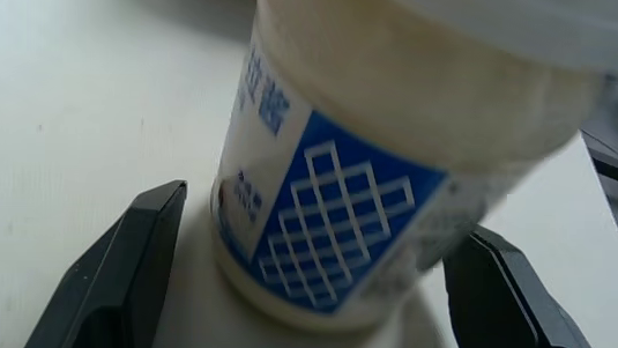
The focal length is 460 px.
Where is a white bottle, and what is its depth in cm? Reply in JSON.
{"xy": [438, 36], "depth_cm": 5.8}
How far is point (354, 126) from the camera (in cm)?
6.2
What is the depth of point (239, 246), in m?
0.092
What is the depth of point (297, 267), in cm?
8.5
